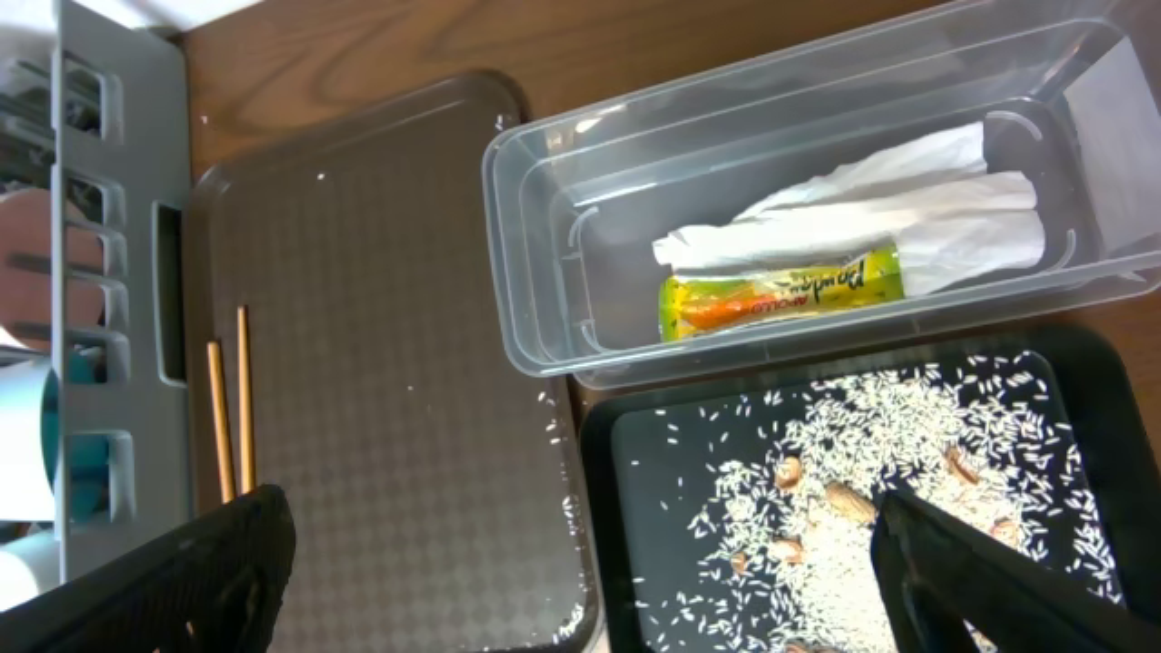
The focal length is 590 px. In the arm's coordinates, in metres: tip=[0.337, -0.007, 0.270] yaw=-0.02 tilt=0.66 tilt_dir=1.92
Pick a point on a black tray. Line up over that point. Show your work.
Black tray: at (634, 526)
Where the gripper would land: (701, 460)
Gap right in the picture ~ -0.042 m
Gap up in the picture ~ -0.041 m
Picture right, in the arm's axes = (cos(yaw), sin(yaw)) = (cos(-0.02), sin(-0.02)) = (1.000, -0.020)
Picture up, in the arm's axes = (-sin(yaw), cos(yaw)) = (0.020, 1.000)
Move = gap right * picture right + gap up * picture up = -0.042 * (1.000, -0.020) + (-0.041) * (0.020, 1.000) = (-0.043, -0.040) m
New position = tip + move = (0.337, -0.007) + (-0.043, -0.040) = (0.294, -0.047) m
Length of the move = sqrt((-0.043)**2 + (-0.040)**2) = 0.059 m
Already lined up (within 0.02 m)? 0.059 >= 0.02, so no
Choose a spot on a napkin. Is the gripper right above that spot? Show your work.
Napkin: at (871, 207)
Where the gripper would land: (701, 460)
Gap right in the picture ~ 0.101 m
Gap up in the picture ~ 0.142 m
Picture right, in the arm's axes = (cos(yaw), sin(yaw)) = (cos(-0.02), sin(-0.02)) = (1.000, -0.020)
Picture up, in the arm's axes = (-sin(yaw), cos(yaw)) = (0.020, 1.000)
Move = gap right * picture right + gap up * picture up = 0.101 * (1.000, -0.020) + 0.142 * (0.020, 1.000) = (0.104, 0.140) m
New position = tip + move = (0.337, -0.007) + (0.104, 0.140) = (0.441, 0.133) m
Length of the move = sqrt(0.104**2 + 0.140**2) = 0.174 m
Lined up (within 0.02 m)? 0.174 >= 0.02, so no
